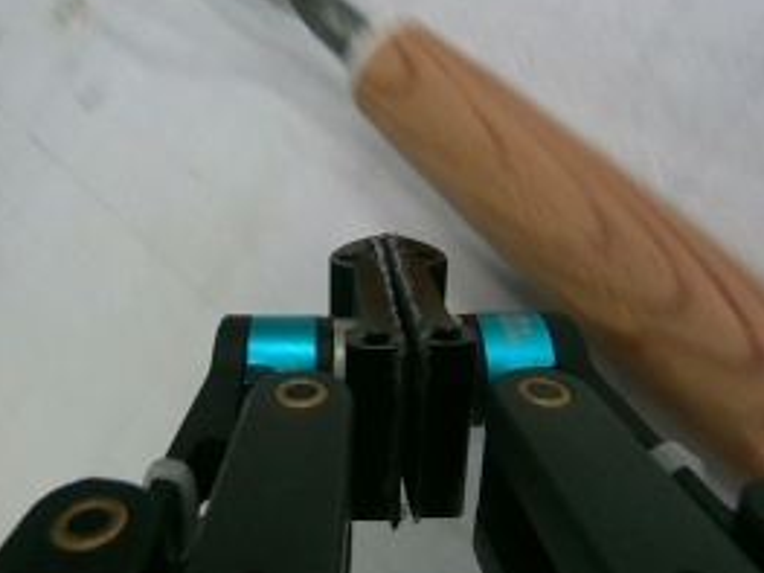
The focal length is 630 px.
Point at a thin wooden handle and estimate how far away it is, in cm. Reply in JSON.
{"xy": [713, 341], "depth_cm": 7.3}
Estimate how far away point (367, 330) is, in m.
0.077
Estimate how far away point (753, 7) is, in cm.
11.1
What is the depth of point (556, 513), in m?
0.053
